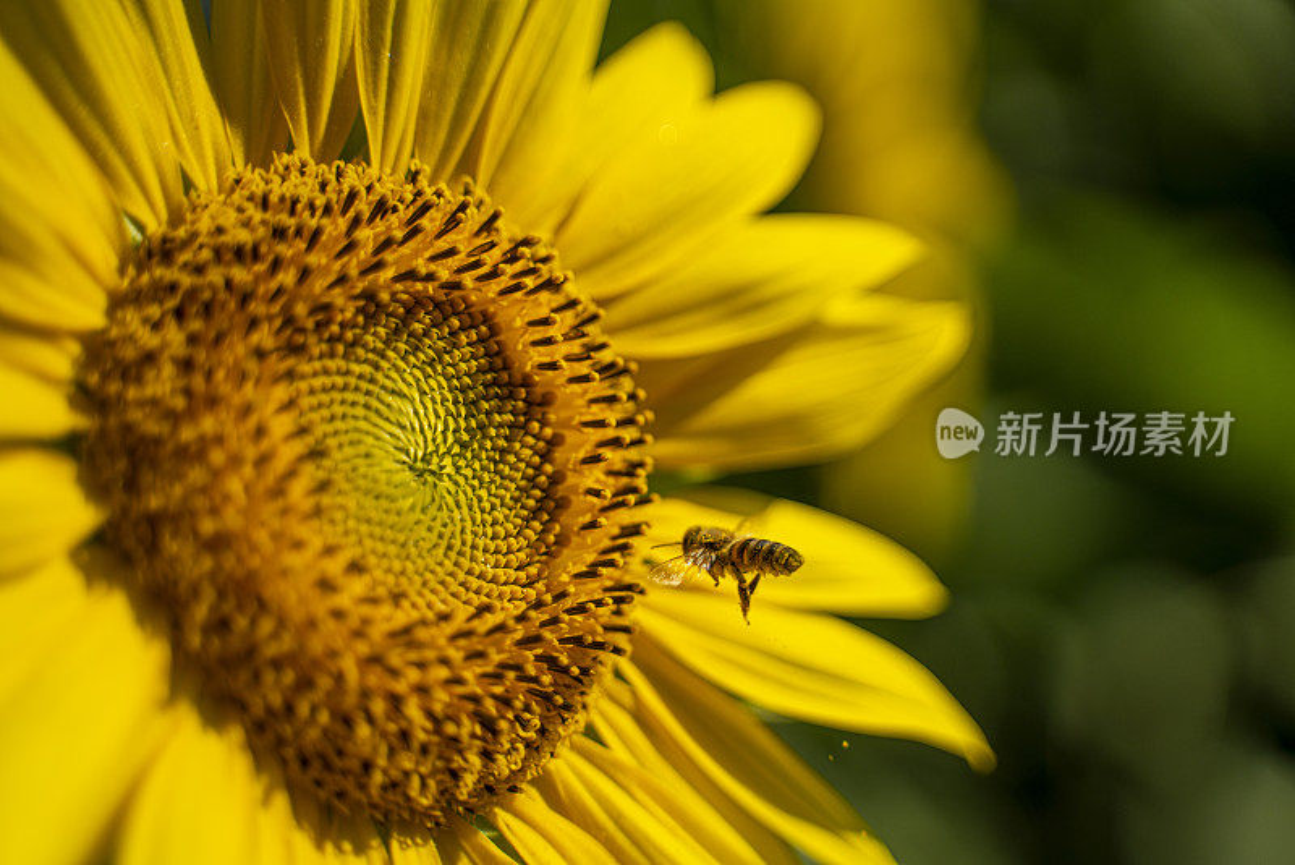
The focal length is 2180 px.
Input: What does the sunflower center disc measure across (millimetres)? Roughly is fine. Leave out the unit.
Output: 63
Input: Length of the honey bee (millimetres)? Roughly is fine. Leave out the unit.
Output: 15
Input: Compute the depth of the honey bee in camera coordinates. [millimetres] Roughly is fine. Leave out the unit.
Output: 226
